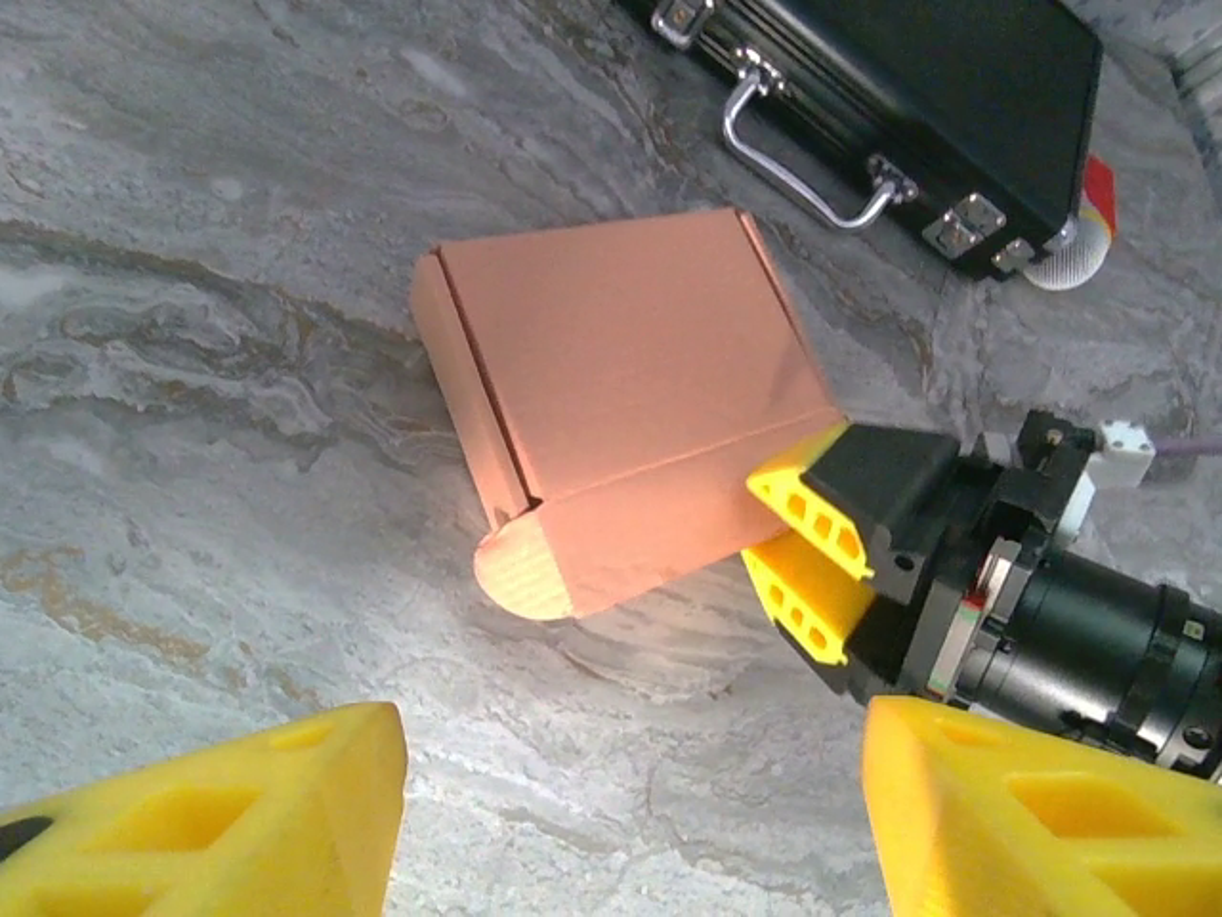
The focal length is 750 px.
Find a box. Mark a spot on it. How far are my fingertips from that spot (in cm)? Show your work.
Where the fingertips would meet: pixel (630, 741), depth ~ 9.3 cm
Box: pixel (625, 363), depth ~ 27.9 cm
Ahead = object depth - fingertip depth = 27.9 - 9.3 = 18.6 cm
Right of the fingertips ~ 0.1 cm
Down from the fingertips ~ -7.1 cm
Total distance = sqrt(ahead**2 + right**2 + down**2) = sqrt(18.6**2 + 0.1**2 + (-7.1)**2) = 19.9 cm
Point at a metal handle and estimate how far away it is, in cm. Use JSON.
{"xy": [757, 77], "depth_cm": 39.0}
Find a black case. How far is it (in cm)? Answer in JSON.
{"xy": [948, 106], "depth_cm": 39.7}
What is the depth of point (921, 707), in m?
0.08
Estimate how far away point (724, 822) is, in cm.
29.3
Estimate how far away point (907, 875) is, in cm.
8.0
